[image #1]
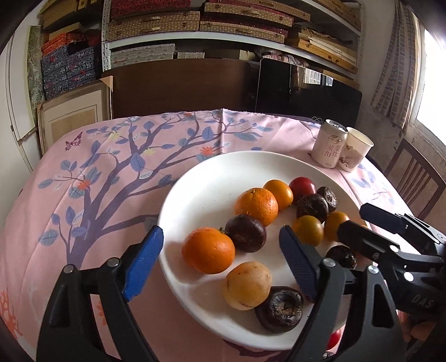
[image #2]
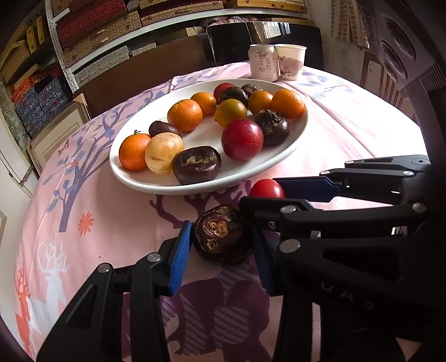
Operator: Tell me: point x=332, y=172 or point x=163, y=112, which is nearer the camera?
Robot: point x=332, y=172
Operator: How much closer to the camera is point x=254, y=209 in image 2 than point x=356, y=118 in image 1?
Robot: 98.3 centimetres
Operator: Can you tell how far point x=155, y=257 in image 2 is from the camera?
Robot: 7.5 centimetres
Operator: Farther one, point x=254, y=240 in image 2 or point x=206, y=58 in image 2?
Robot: point x=206, y=58 in image 2
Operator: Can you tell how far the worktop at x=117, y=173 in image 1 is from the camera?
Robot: 24.2 centimetres
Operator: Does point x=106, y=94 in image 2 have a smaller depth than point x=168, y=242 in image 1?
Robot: nope
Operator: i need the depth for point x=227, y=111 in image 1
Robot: 45.9 centimetres
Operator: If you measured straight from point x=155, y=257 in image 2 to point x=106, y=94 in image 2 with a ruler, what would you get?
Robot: 115.3 centimetres
